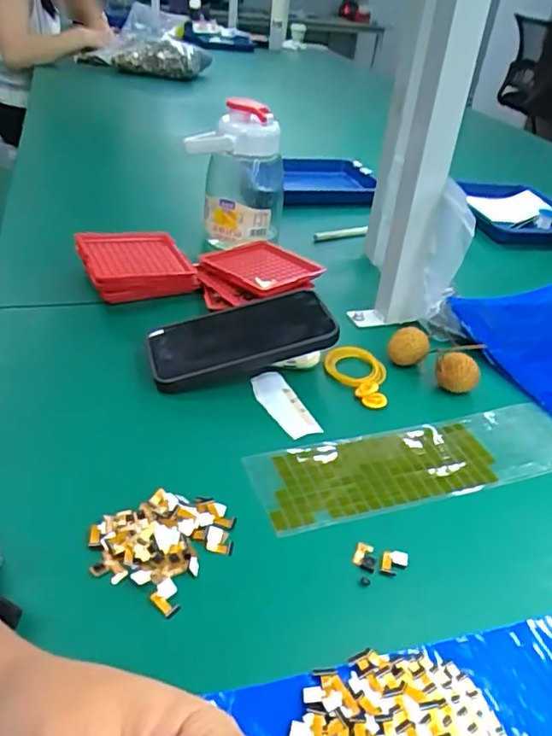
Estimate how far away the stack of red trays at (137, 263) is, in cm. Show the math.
Endpoints: (83, 267), (195, 266)
Real size ≈ 11.4 cm
Size in the image = √((195 − 83)² + (267 − 266)²) = 112 px
Focal length ≈ 580 px
Distance from the camera = focal length × real size ÷ size in the image = 580 × 11.4 ÷ 112 = 59.0 cm
